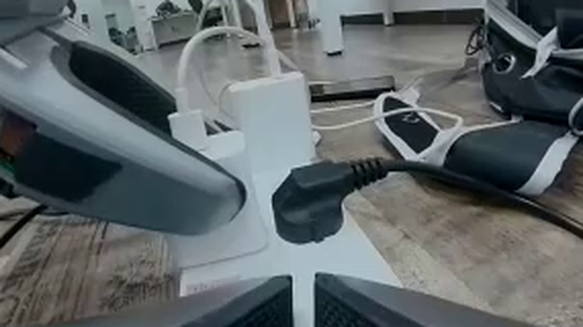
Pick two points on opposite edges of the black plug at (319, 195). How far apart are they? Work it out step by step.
Actual span ≈ 4.9 cm
Endpoints: (283, 238), (348, 162)
Span in pixels = √((348 - 283)² + (238 - 162)²) = 100 px
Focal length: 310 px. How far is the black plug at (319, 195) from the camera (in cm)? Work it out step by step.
Depth = focal length · actual span / span in pixels = 310 · 4.9 / 100 = 15.2 cm
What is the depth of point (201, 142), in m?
0.128
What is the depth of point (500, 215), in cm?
17.6
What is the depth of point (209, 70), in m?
1.163
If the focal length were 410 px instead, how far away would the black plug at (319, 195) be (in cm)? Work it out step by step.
Depth = focal length · actual span / span in pixels = 410 · 4.9 / 100 = 20.1 cm
